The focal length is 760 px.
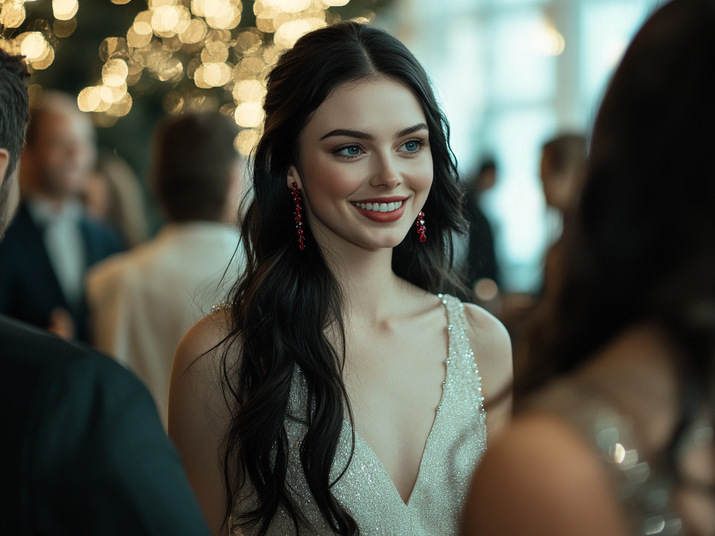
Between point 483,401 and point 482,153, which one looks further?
point 482,153

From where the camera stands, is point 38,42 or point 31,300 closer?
point 31,300

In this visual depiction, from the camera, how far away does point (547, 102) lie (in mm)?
8459

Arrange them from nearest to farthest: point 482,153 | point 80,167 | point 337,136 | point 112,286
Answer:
point 337,136, point 112,286, point 80,167, point 482,153

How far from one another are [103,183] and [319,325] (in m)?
4.08

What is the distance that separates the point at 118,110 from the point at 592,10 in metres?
5.30

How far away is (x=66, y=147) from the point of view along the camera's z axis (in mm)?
3613

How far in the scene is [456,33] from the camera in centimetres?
903

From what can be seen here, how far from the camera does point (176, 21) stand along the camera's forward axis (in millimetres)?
5031

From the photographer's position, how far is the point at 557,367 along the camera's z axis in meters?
0.88

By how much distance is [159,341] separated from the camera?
2.75 meters

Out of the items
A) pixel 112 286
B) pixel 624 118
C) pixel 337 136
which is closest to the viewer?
pixel 624 118

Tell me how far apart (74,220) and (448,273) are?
2.31m

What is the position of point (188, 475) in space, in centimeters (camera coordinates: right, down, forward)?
(-39, 48, 176)

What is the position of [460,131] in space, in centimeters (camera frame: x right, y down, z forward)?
(122, -162, 899)

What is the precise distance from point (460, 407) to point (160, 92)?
13.3 ft

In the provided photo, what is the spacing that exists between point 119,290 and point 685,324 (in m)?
2.32

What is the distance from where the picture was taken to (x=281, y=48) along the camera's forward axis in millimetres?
5464

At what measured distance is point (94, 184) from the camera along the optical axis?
18.8 feet

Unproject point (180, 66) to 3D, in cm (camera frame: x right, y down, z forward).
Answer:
(-121, -137, 519)

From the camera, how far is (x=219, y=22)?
5176mm

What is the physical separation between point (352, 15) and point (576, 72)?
143 inches

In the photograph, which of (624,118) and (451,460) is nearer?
(624,118)
